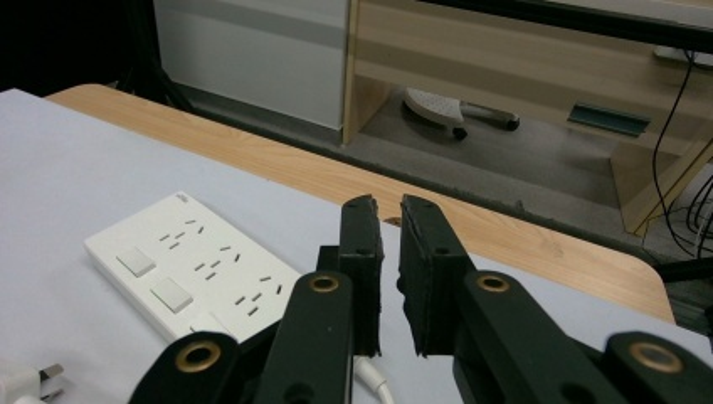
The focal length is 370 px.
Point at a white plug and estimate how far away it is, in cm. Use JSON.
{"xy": [21, 377], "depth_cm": 18.7}
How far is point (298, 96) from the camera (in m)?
1.564
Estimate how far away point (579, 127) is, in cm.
122.4
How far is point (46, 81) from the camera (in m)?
0.985
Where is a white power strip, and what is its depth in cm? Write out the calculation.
Pixel: (204, 281)
Endpoints: (151, 324), (224, 221)
Apparent span = √((224 - 151)² + (324 - 221)²) = 126 px
True span ≈ 9.1 cm
Depth = focal length · true span / apparent span = 370 · 9.1 / 126 = 26.7 cm
